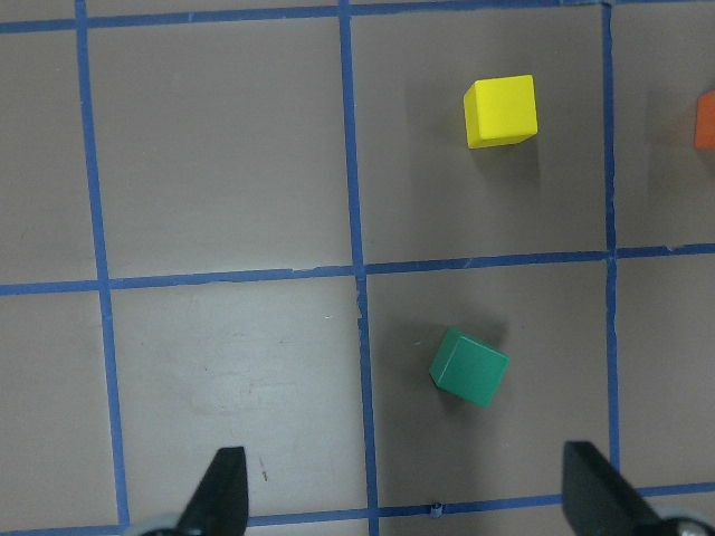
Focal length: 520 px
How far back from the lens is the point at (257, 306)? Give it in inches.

19.1 in.

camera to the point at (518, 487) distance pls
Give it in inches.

19.9 in.

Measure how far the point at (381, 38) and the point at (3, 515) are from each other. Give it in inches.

22.6 in.

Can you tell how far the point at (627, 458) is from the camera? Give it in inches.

19.9 in.

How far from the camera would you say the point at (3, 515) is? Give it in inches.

19.4 in.

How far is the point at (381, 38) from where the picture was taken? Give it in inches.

18.6 in.

